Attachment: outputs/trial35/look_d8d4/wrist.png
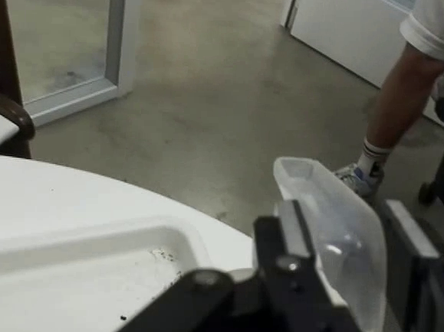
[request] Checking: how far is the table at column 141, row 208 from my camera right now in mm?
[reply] 530
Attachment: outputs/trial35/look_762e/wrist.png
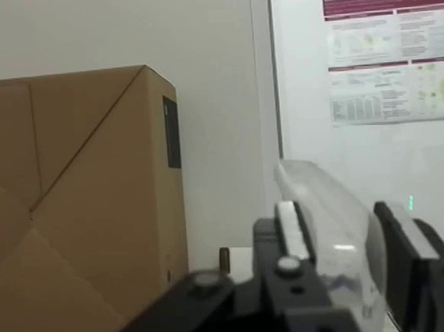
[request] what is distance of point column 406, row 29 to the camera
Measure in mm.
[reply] 1749
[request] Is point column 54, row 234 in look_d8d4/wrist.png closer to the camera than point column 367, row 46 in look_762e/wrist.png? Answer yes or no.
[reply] Yes.
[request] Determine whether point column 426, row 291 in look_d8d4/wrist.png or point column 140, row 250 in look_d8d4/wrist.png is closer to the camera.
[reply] point column 426, row 291 in look_d8d4/wrist.png
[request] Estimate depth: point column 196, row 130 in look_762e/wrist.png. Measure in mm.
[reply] 1169
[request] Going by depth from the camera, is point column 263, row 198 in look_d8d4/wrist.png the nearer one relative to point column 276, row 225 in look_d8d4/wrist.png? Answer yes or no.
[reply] No.
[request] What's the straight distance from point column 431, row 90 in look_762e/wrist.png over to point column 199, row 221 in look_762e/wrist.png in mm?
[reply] 971
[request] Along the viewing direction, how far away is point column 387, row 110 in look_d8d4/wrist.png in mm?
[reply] 1374
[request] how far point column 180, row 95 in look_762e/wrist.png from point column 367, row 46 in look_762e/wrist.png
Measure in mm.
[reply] 832
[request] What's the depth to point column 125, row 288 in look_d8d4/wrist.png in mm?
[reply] 454
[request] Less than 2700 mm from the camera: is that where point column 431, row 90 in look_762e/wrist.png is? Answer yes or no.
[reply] Yes.
